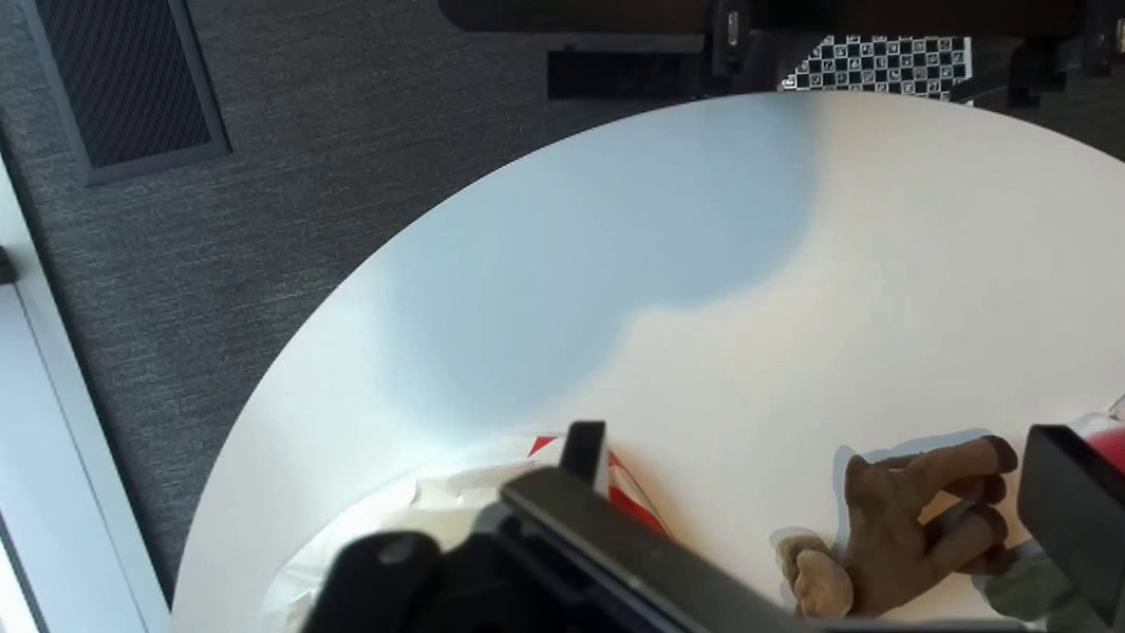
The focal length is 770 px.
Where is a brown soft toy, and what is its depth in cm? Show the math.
Location: (904, 553)
Edges: (777, 549), (1000, 515)
Size in the image = √((1000 - 777)² + (549 - 515)²) = 226 px
Physical size ≈ 15.3 cm
Depth = focal length · physical size / size in the image = 770 · 15.3 / 226 = 52.1 cm
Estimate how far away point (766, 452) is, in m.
0.57
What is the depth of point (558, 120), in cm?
124.4
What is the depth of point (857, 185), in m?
0.54
